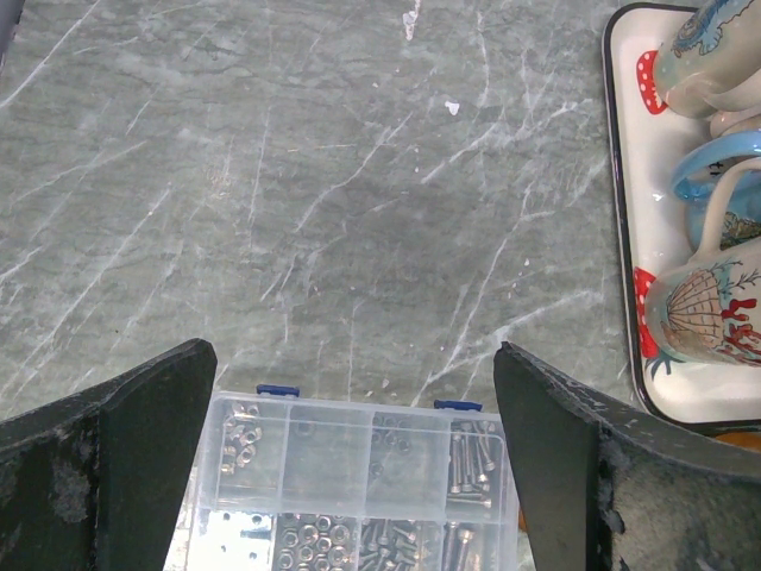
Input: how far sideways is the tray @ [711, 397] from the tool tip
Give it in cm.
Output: Right: 27.2 cm.
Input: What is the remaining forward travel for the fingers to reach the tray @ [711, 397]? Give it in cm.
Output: 10.7 cm.
